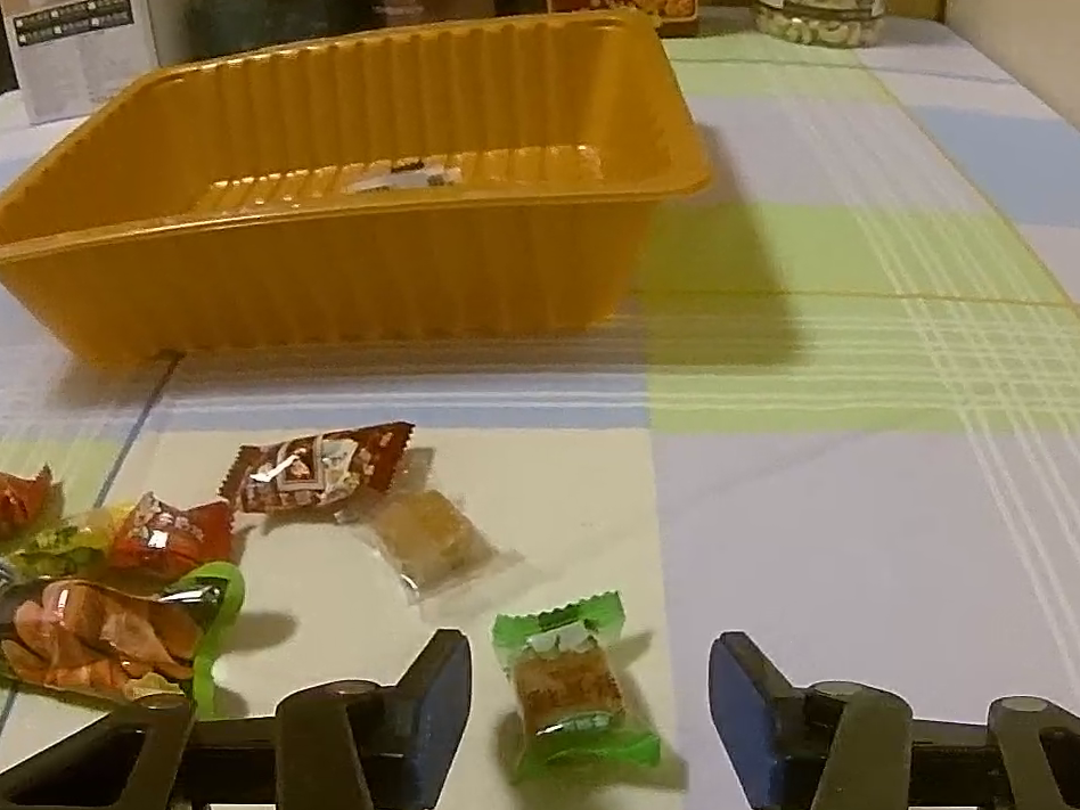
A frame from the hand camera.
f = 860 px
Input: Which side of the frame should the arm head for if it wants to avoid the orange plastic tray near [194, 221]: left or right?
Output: right
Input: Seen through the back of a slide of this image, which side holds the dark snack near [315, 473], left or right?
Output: right
